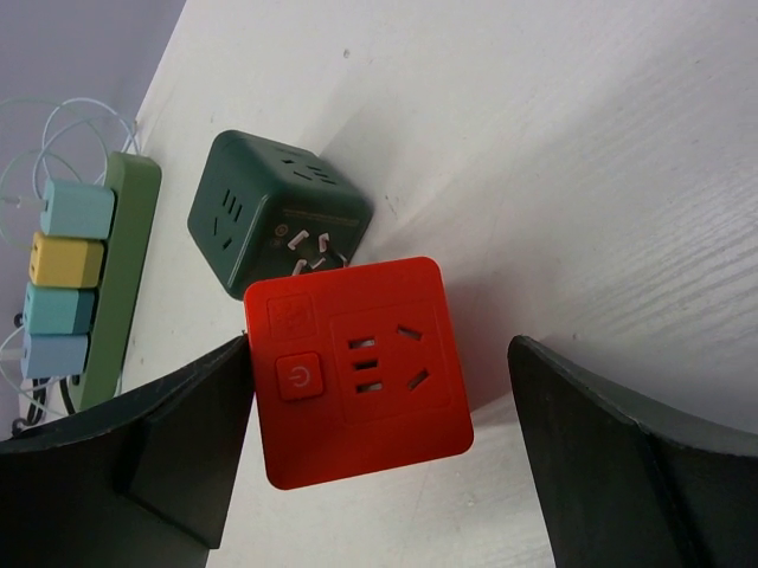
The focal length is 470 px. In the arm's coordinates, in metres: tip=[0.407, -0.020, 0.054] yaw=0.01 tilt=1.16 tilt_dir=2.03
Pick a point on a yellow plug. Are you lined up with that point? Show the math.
Yellow plug: pixel (64, 263)
Spot straight below the gripper: (384, 347)
Gap right in the image ≈ -0.333 m
Gap up in the image ≈ 0.060 m
Image right, in the arm's axes = (cos(yaw), sin(yaw)) = (cos(0.01), sin(0.01)) = (1.000, 0.010)
Image up, in the arm's axes = (-sin(yaw), cos(yaw)) = (-0.010, 1.000)
Move = gap right · image right + gap up · image up = -0.333 · (1.000, 0.010) + 0.060 · (-0.010, 1.000) = (-0.334, 0.057) m
New position = tip + move = (0.407, -0.020) + (-0.334, 0.057) = (0.073, 0.037) m
Distance to move = √((-0.334)² + 0.057²) = 0.339 m
Lined up (within 0.02 m)? 0.339 ≥ 0.02, so no
